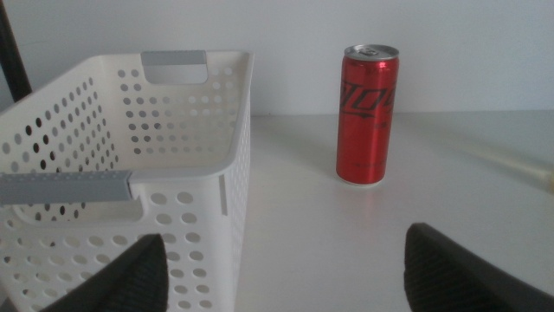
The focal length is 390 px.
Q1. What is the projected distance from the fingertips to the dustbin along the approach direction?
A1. Approximately 0.363 metres.

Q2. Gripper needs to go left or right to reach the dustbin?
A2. Left.

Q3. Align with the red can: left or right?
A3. Right.

